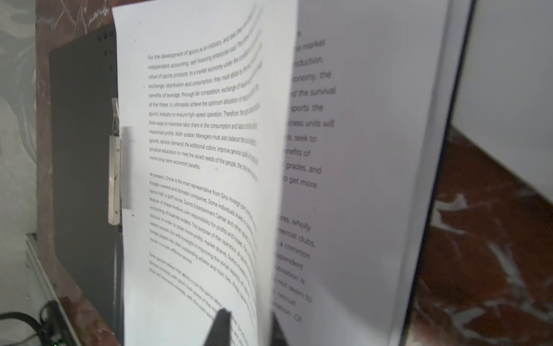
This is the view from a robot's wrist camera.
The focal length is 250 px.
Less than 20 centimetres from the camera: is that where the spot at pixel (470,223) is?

Yes

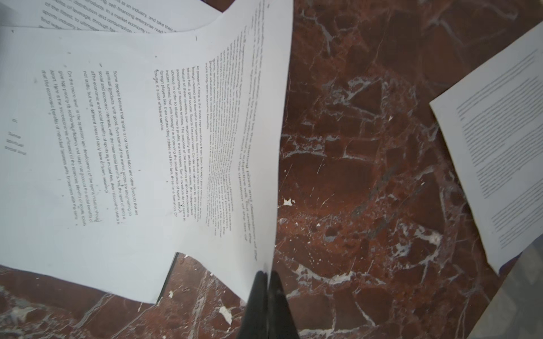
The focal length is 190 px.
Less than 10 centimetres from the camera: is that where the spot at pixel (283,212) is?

No

